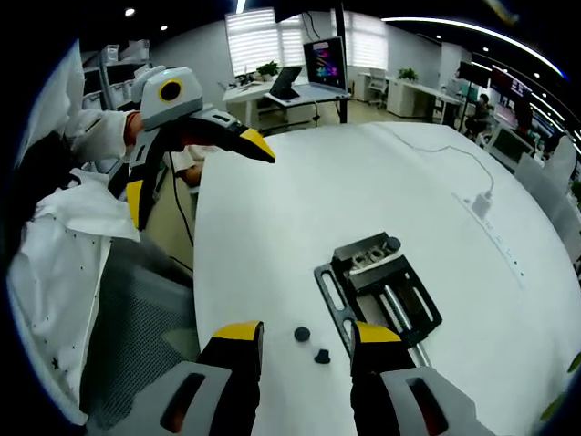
camera distance the point at (x=457, y=188) minus the point at (x=220, y=321) ... 134 mm
camera range to the point at (x=297, y=264) ... 272 mm
the point at (x=238, y=99) → the point at (x=457, y=188) length ... 1867 mm
distance camera to the point at (x=238, y=99) ... 1574 mm
